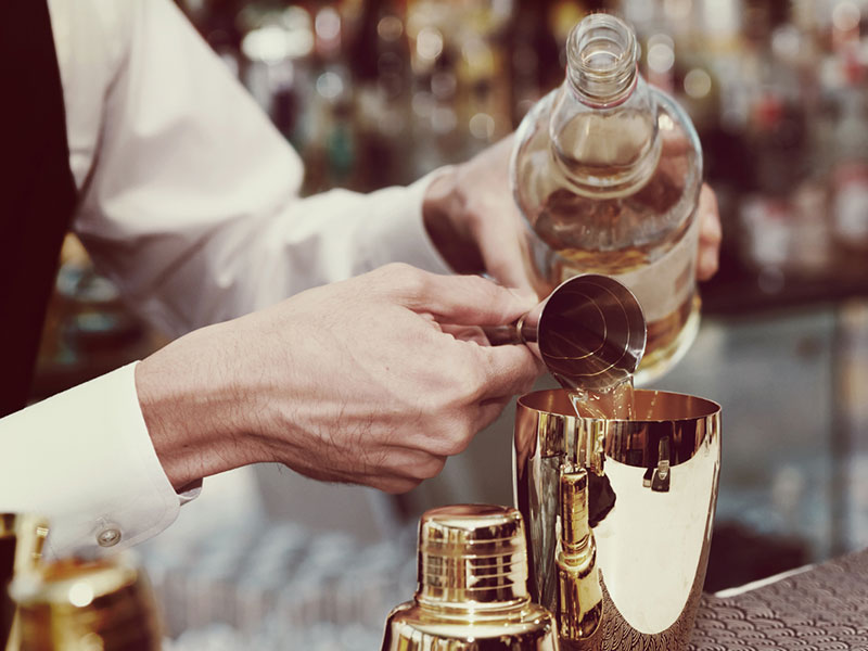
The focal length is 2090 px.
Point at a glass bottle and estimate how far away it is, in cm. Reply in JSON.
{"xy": [614, 184], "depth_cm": 96.3}
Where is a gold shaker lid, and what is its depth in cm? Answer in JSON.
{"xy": [473, 558], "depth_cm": 72.8}
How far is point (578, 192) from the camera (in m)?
0.963
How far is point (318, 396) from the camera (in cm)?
85.1
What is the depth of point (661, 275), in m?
0.990
